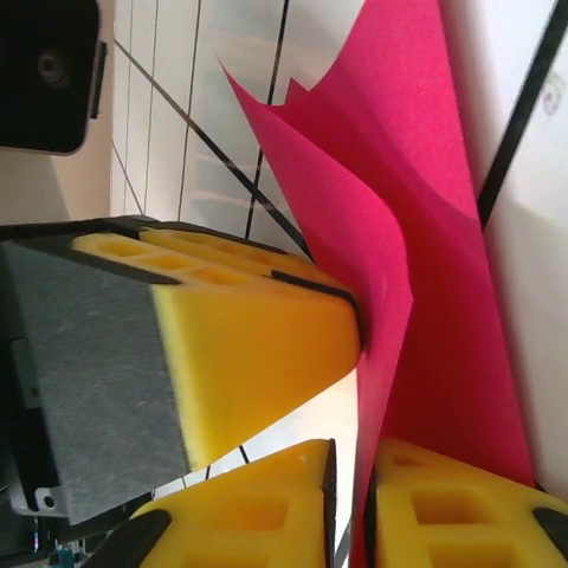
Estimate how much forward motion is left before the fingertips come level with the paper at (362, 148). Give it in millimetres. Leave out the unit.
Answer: 40
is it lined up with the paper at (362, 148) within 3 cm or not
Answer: No.
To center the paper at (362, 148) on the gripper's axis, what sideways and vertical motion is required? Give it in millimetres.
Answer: 3 to the right / 54 up
